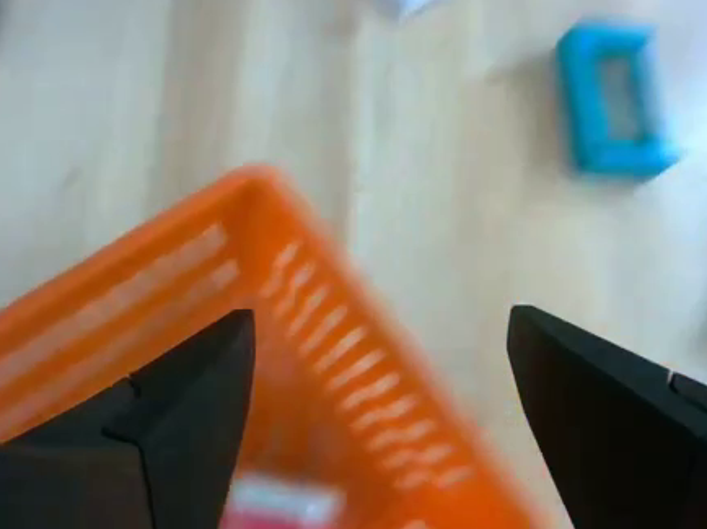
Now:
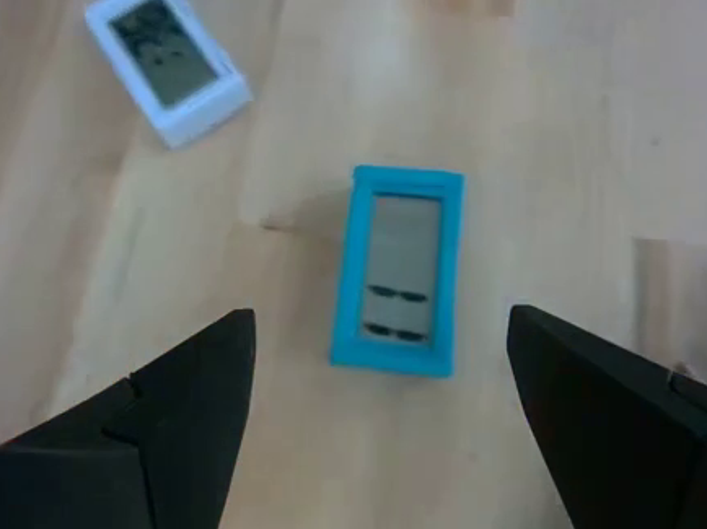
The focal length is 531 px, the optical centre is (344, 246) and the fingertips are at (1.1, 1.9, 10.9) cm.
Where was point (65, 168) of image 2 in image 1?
[304, 30]
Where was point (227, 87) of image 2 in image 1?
out of view
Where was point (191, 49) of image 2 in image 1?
out of view
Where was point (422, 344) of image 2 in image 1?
[646, 148]
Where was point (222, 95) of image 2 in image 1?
out of view
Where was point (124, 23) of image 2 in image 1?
out of view
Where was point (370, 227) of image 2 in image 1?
[594, 70]
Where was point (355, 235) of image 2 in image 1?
[581, 77]
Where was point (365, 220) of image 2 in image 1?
[590, 65]
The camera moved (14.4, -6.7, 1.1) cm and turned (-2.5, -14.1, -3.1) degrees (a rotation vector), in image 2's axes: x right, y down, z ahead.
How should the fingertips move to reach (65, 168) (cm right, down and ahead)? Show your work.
Same point in image 1: (304, 30)
Lens distortion: small
With the camera's turn undone = (304, 30) rotated by (2.5, 14.1, 3.1) degrees = (449, 1)
Disparity in x = 449 - 65 = 384 px
Pixels from centre = 449 - 344 = 105 px
Depth = (focal length * move right - pixels from centre * move ahead) / disparity = (531 * 14.4 - 105 * 1.1) / 384 = (7646.4 - 115.5) / 384 = 7530.9 / 384 = 19.6 cm
Right of the camera = (x - centre x) * depth / focal length = (65 - 344) * 19.6 / 531 = -10.3 cm
Down from the camera = (y - centre y) * depth / focal length = (168 - 246) * 19.6 / 531 = -2.9 cm
Offset = (right, down, depth) - fingertips = (-10.3, -2.9, 19.6) - (1.1, 1.9, 10.9) = (-11.4, -4.8, 8.7) cm
If I closed now, would that point be between the fingertips? no
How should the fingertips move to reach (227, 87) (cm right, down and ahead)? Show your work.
Same point in image 1: out of view, so can't triangulate
Depth by eye ≈ 18.1 cm
Right of the camera = (x - centre x) * depth / focal length = (227 - 344) * 18.1 / 531 = -4.0 cm
Down from the camera = (y - centre y) * depth / focal length = (87 - 246) * 18.1 / 531 = -5.4 cm
Offset = (right, down, depth) - fingertips = (-4.0, -5.4, 18.1) - (1.1, 1.9, 10.9) = (-5.1, -7.3, 7.2) cm
If I closed now, would that point be between the fingertips? no
